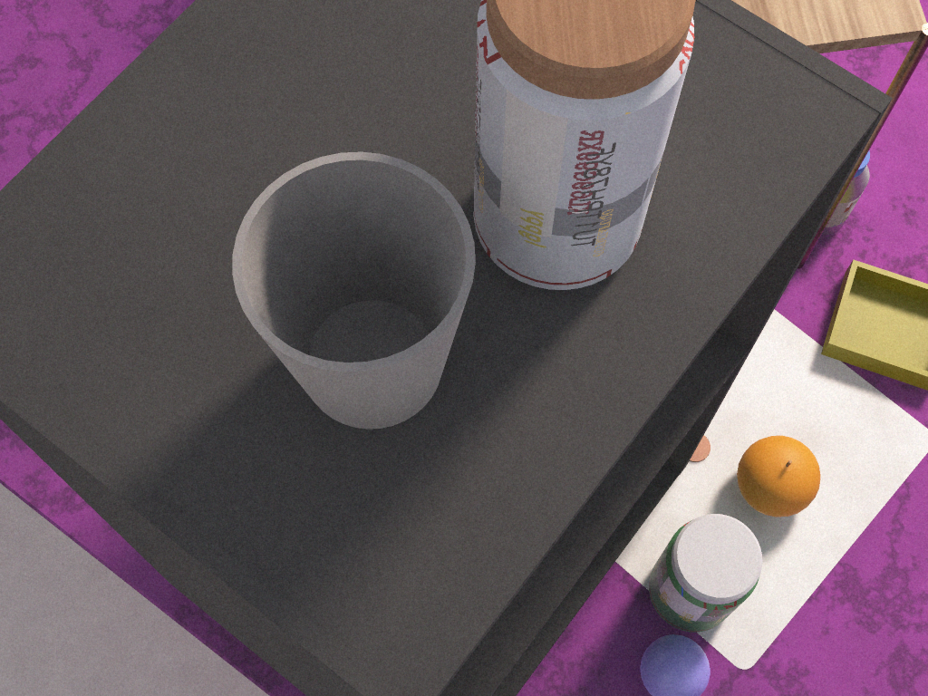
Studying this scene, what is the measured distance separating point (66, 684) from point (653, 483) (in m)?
1.186

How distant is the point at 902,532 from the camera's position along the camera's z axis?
3.312 feet

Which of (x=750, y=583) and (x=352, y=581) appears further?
(x=750, y=583)

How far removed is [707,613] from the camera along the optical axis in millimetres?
902

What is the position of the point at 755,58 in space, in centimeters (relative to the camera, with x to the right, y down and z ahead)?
(12.1, -12.1, 54.3)

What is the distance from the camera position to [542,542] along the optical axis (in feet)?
1.532

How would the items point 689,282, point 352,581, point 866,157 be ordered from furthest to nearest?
point 866,157 → point 689,282 → point 352,581

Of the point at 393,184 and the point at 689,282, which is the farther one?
the point at 689,282

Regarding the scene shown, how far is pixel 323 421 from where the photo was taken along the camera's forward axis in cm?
48.4

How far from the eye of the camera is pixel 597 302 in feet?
1.647

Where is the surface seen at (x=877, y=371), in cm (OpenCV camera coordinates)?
(33.5, 1.9, 105.4)

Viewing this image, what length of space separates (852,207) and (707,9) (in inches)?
22.01

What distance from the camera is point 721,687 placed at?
96.6 cm

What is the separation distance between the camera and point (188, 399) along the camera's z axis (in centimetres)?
48.7

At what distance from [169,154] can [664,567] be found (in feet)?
1.696

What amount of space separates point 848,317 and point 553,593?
1.541ft

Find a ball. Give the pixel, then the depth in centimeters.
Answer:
(674, 667), 92.3 centimeters

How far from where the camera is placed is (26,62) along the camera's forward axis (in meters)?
1.167

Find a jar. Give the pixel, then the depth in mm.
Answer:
(705, 573), 880 mm
